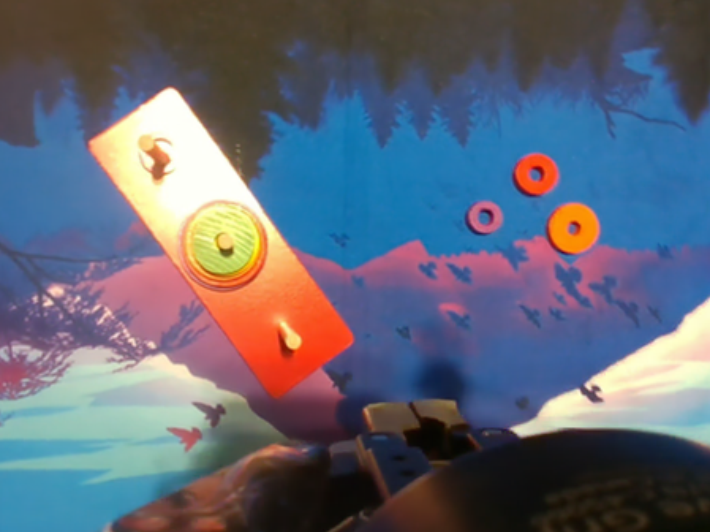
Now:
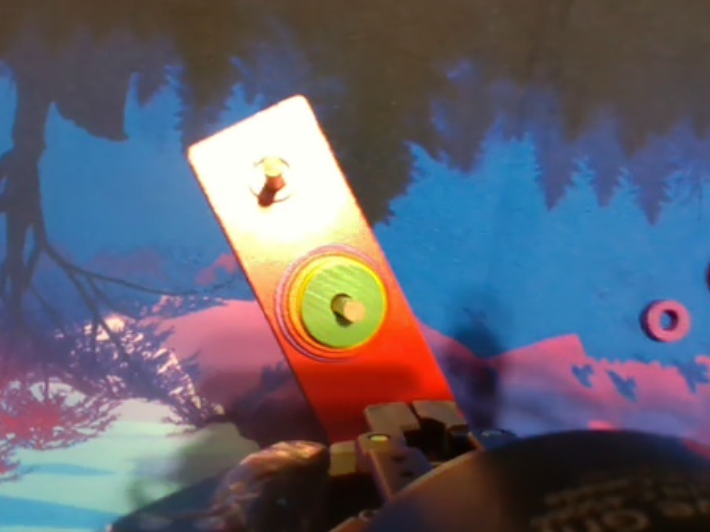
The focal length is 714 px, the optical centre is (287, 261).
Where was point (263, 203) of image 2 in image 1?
[156, 176]
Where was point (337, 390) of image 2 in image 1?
[239, 313]
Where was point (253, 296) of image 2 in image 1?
[162, 251]
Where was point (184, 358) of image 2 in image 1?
[116, 309]
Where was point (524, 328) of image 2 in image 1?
[376, 241]
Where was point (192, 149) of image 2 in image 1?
[92, 143]
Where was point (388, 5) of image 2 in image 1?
[230, 6]
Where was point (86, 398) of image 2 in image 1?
[43, 353]
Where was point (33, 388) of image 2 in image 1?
[0, 352]
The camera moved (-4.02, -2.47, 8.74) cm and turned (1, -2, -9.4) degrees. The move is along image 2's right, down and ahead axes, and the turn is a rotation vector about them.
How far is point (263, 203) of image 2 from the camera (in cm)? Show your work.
Match in image 1: (156, 176)
Lens distortion: small
Without the rotation = (156, 176) rotated by (-1, 2, 9.4) degrees = (196, 171)
Parallax in x = 196 - 263 = -67 px
Pixels from centre = 196 - 287 = -91 px
Depth = (focal length * move right - pixels from centre * move ahead) / parallax = (714 * (-4.02) - (-91) * 8.74) / (-67) = (-2870.28 - (-795.34)) / (-67) = -2074.94 / (-67) = 31.0 cm
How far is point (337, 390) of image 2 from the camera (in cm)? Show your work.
Match in image 1: (239, 313)
Lens distortion: small
Without the rotation = (239, 313) rotated by (-1, 2, 9.4) degrees = (255, 319)
Parallax in x = 255 - 337 = -82 px
Pixels from centre = 255 - 287 = -32 px
Depth = (focal length * move right - pixels from centre * move ahead) / parallax = (714 * (-4.02) - (-32) * 8.74) / (-82) = (-2870.28 - (-279.68)) / (-82) = -2590.6 / (-82) = 31.6 cm
